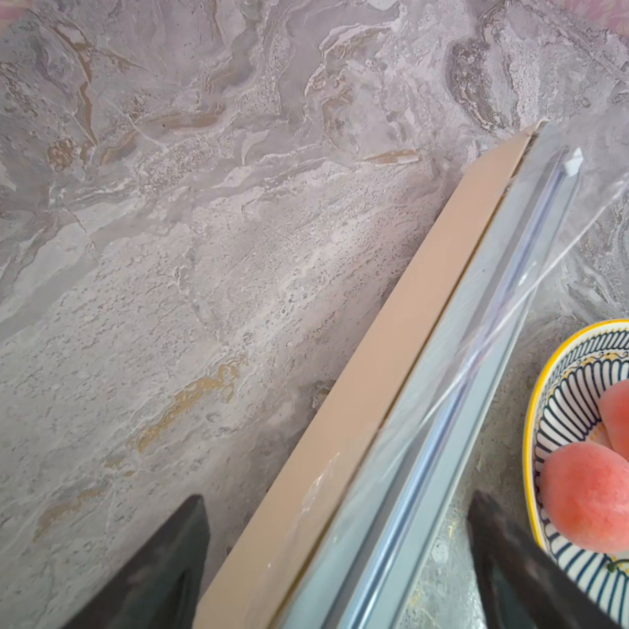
Is the patterned plate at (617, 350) sitting left or right of the fingertips?
Answer:
right
What's the forward offset of the patterned plate from the fingertips along the tool axis in metres? A rough figure will do. Just the number.
Answer:
0.14
